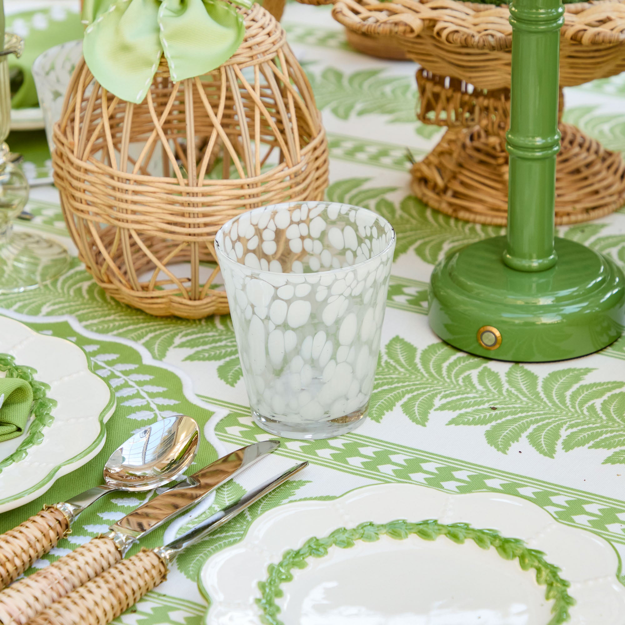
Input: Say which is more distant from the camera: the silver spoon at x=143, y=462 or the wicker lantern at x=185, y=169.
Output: The wicker lantern.
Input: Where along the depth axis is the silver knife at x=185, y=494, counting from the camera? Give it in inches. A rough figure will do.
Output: 23 in.
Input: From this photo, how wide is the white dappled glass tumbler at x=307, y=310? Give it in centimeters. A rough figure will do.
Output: 7 cm.
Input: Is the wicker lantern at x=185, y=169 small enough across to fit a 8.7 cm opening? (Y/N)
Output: N.
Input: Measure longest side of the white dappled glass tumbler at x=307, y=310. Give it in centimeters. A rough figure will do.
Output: 11 cm.
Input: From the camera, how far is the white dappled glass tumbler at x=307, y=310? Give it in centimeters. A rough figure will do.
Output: 60 cm.
